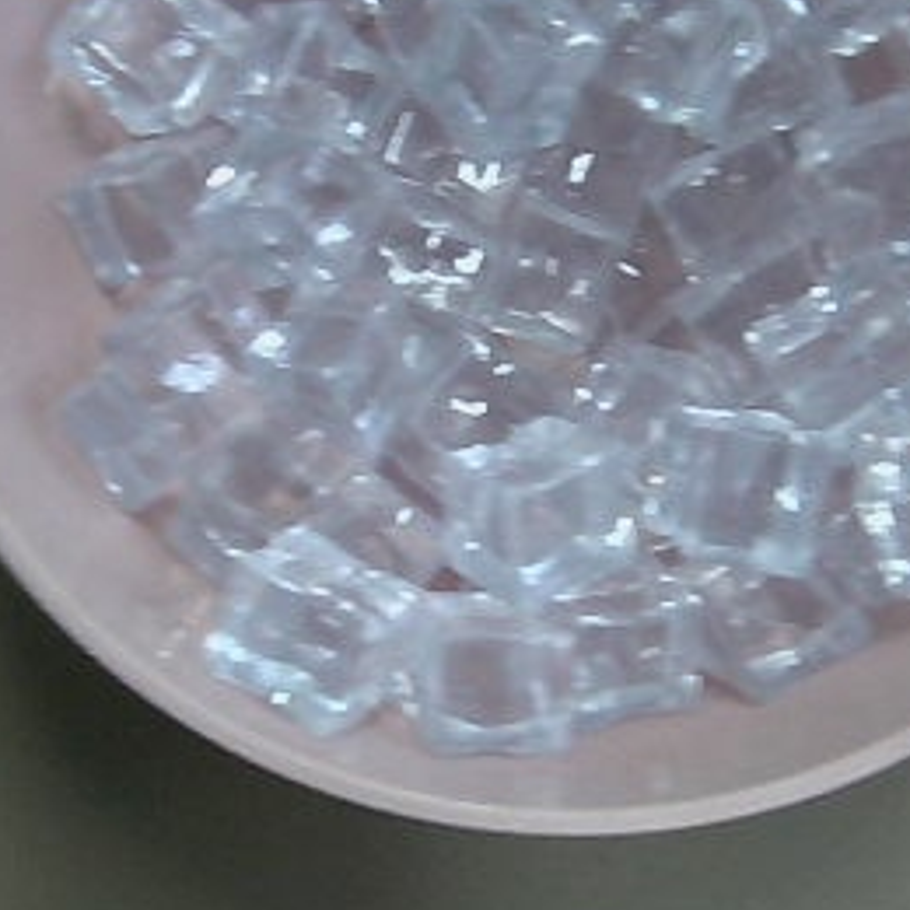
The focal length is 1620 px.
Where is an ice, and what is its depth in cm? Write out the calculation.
Pixel: (306, 638)
Opposite edges: (228, 586), (394, 676)
Span in pixels = sqrt((394 - 228)^2 + (676 - 586)^2) = 189 px
Real span: about 2.9 cm
Depth = focal length * real span / span in pixels = 1620 * 2.9 / 189 = 24.9 cm
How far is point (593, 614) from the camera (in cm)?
25.7
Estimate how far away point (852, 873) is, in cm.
31.9
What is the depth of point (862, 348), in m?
0.259
